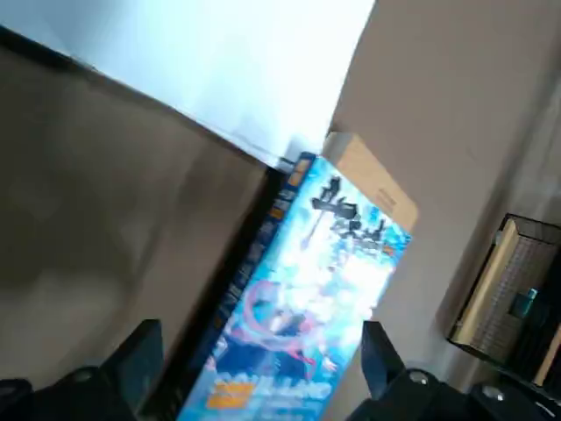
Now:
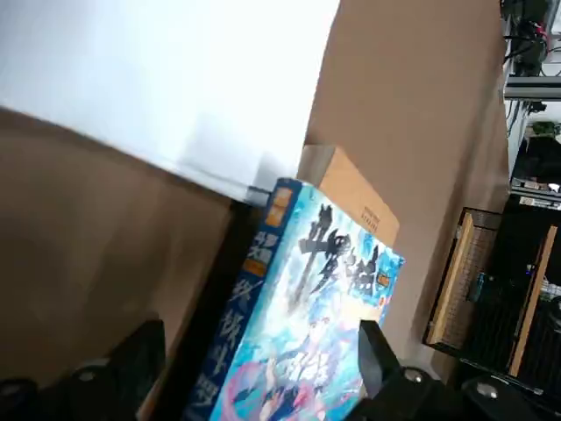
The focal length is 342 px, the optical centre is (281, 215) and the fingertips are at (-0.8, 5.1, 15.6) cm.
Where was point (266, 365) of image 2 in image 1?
[279, 287]
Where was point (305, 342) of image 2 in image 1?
[312, 281]
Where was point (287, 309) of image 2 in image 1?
[299, 250]
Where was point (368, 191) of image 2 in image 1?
[384, 176]
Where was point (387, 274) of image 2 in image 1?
[393, 246]
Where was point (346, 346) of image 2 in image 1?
[348, 297]
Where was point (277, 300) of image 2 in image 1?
[291, 240]
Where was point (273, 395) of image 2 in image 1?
[283, 314]
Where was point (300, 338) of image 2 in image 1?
[307, 275]
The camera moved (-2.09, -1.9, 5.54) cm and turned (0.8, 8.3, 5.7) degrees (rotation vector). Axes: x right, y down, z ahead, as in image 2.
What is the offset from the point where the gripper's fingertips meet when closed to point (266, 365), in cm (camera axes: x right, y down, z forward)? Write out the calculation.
In image 1: (279, 287)
Lens distortion: small
Corrected for the turn = (279, 287) rotated by (-0.8, -8.3, -5.7) degrees = (237, 295)
Disparity in y = 295 - 365 = -70 px
Pixels from centre = 295 - 215 = 80 px
Depth = (focal length * move down - pixels from centre * move ahead) / disparity = (342 * (-1.9) - 80 * 5.54) / (-70) = (-649.8 - 443.2) / (-70) = -1093 / (-70) = 15.6 cm
Right of the camera = (x - centre x) * depth / focal length = (266 - 281) * 15.6 / 342 = -0.7 cm
Down from the camera = (y - centre y) * depth / focal length = (365 - 215) * 15.6 / 342 = 6.8 cm
Offset = (right, down, depth) - fingertips = (-0.7, 6.8, 15.6) - (-0.8, 5.1, 15.6) = (0.1, 1.7, 0.0) cm
Is that point where the fingertips would close? no
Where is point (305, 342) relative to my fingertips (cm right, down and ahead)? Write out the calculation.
In image 1: (312, 281)
Lens distortion: small
Corrected for the turn = (312, 281) rotated by (-0.8, -8.3, -5.7) degrees = (269, 285)
Disparity in y = 285 - 342 = -57 px
Pixels from centre = 285 - 215 = 70 px
Depth = (focal length * move down - pixels from centre * move ahead) / disparity = (342 * (-1.9) - 70 * 5.54) / (-57) = (-649.8 - 387.8) / (-57) = -1037.6 / (-57) = 18.2 cm
Right of the camera = (x - centre x) * depth / focal length = (305 - 281) * 18.2 / 342 = 1.3 cm
Down from the camera = (y - centre y) * depth / focal length = (342 - 215) * 18.2 / 342 = 6.8 cm
Offset = (right, down, depth) - fingertips = (1.3, 6.8, 18.2) - (-0.8, 5.1, 15.6) = (2.1, 1.7, 2.6) cm
Is that point where the fingertips would close? no
